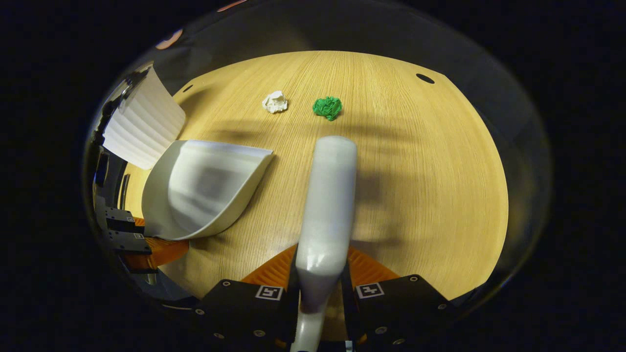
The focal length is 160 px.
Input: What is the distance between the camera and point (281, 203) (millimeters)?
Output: 165
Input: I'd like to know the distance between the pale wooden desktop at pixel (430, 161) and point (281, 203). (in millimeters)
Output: 201
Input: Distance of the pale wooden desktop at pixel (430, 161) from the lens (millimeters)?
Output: 167
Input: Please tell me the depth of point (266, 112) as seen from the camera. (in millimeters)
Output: 218
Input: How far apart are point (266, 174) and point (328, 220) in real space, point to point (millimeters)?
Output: 105
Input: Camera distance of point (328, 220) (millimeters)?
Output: 110
